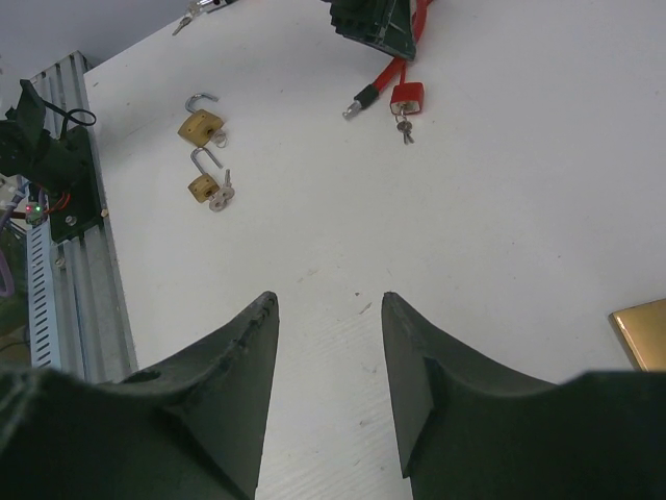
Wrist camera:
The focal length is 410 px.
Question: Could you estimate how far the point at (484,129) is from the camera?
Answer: 0.422 m.

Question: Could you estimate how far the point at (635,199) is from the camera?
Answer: 0.350 m.

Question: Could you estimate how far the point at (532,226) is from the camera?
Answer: 0.365 m.

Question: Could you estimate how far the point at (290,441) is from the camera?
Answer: 0.342 m.

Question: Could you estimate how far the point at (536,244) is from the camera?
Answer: 0.357 m.

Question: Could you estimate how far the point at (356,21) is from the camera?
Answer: 0.407 m.

